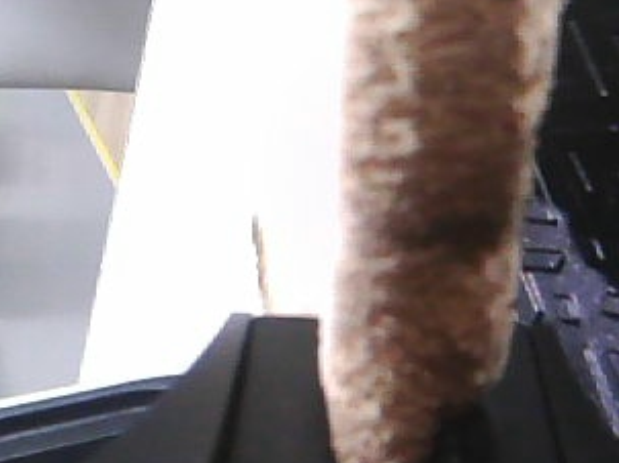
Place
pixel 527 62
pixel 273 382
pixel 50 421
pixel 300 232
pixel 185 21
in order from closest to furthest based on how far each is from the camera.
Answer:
pixel 527 62 < pixel 273 382 < pixel 300 232 < pixel 50 421 < pixel 185 21

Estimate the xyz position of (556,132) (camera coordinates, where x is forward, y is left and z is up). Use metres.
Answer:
(0.198, -0.050, 0.020)

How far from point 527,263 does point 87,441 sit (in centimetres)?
10.3

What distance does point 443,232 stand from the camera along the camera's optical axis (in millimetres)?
80

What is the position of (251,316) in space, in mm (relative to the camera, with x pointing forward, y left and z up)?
(111, 6, -9)

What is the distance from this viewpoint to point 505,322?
88 millimetres

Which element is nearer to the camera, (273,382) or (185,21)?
(273,382)

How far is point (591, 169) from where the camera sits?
188 millimetres

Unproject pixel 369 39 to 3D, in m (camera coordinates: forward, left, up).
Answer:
(0.072, -0.004, 0.014)

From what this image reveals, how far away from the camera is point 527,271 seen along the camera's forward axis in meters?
0.205

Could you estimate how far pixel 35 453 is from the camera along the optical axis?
8.76 inches

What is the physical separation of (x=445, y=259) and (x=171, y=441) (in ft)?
0.093

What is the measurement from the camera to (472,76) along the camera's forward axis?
7.2cm

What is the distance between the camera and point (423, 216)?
7.9 centimetres

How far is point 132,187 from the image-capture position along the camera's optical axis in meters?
0.607

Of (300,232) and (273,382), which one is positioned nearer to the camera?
(273,382)

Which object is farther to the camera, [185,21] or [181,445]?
[185,21]

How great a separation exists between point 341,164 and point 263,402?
29 mm

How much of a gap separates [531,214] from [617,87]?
3.5cm

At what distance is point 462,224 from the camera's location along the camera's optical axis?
0.079m

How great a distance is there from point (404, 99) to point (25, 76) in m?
1.194

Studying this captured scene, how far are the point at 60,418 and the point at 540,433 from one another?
16.1 cm

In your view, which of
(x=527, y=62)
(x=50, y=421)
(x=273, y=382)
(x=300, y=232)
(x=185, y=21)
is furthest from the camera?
(x=185, y=21)
